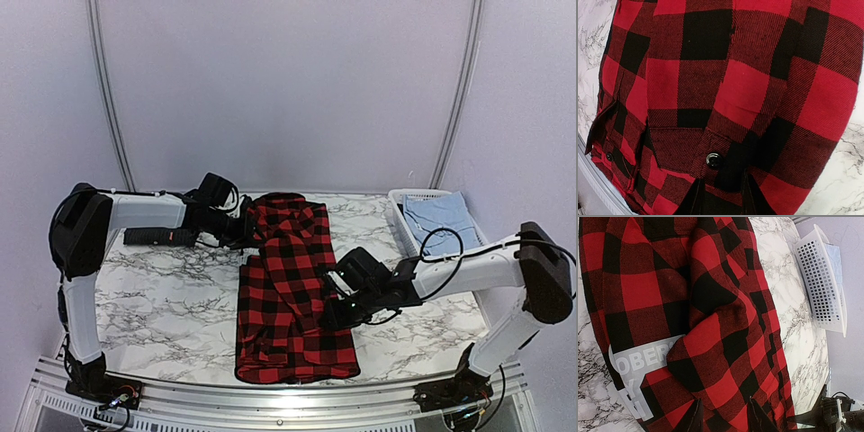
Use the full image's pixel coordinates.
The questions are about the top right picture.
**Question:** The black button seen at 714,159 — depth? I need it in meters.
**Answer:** 0.096

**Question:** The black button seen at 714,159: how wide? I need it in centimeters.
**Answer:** 1.1

